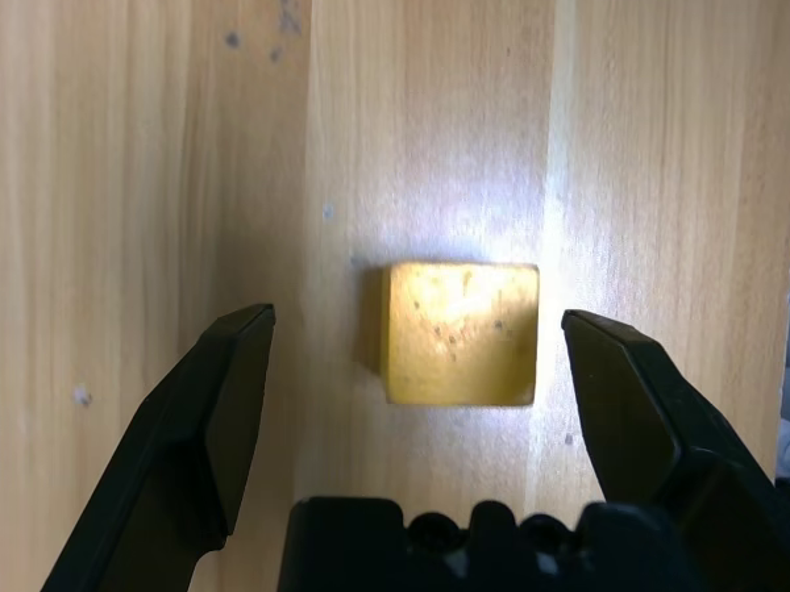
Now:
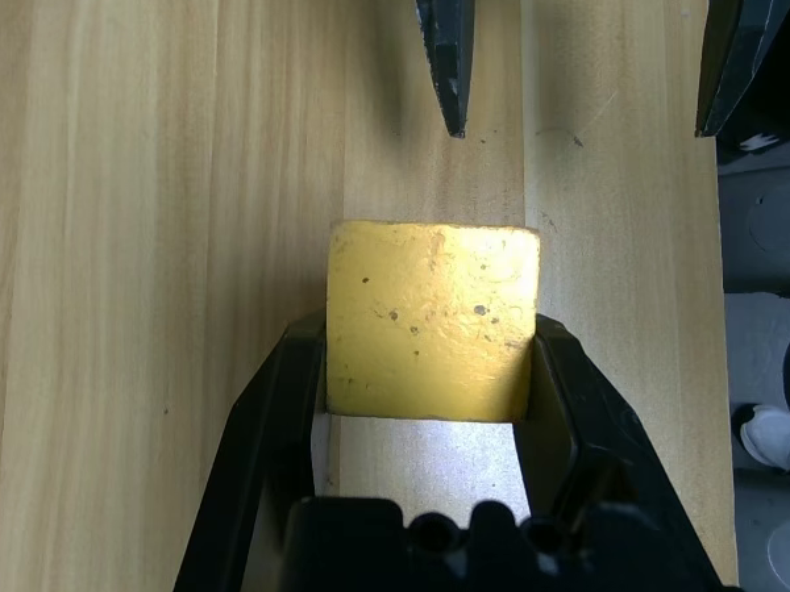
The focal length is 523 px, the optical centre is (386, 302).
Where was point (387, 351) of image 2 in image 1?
moved
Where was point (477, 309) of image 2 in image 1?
moved
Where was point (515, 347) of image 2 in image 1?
moved
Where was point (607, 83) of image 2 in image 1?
out of view
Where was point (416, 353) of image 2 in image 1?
moved
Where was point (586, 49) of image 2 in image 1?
out of view
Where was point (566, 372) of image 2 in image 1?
on the gripper
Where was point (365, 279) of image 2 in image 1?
moved
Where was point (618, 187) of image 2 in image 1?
out of view
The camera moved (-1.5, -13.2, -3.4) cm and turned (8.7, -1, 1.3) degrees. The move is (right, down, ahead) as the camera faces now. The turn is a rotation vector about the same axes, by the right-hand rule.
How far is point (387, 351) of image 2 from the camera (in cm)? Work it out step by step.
In image 1: it moved, so can't triangulate
Depth by eye ~ 10.0 cm
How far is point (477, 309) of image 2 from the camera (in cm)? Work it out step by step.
In image 1: it moved, so can't triangulate
Depth by eye ~ 9.9 cm
